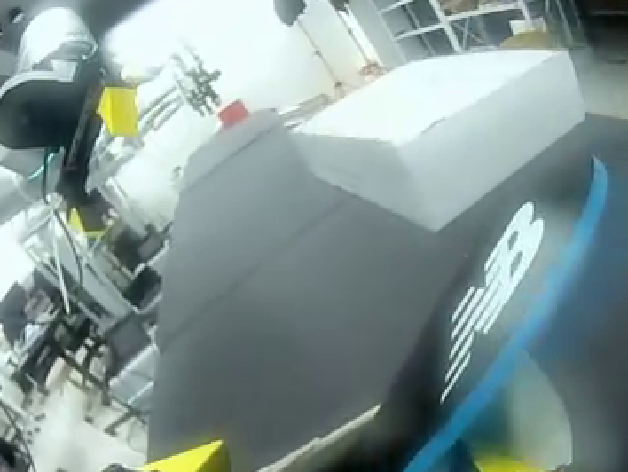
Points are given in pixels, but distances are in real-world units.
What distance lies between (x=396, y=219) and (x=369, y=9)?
4.938m

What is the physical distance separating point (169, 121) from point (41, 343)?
2.945 meters

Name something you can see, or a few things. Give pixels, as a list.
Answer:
- insole (499, 309)

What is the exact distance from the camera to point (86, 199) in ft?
0.929

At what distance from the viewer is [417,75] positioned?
1.769 ft

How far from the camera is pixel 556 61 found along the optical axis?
0.346 meters

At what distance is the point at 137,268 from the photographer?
3.110 m

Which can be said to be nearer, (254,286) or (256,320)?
(256,320)

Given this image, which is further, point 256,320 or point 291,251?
point 291,251

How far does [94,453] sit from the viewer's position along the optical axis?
1835mm

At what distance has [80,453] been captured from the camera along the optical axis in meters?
1.947

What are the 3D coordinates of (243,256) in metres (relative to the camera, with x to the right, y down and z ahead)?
(-0.112, 0.031, 0.595)

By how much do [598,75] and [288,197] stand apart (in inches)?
120.20

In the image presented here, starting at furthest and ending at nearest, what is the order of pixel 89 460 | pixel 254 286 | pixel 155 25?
pixel 155 25
pixel 89 460
pixel 254 286

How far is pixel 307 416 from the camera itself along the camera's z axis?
0.267 m

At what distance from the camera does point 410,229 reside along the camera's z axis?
1.283 ft

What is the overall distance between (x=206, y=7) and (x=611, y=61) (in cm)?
426.5

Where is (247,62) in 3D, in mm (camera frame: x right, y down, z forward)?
(-818, -2117, 4162)
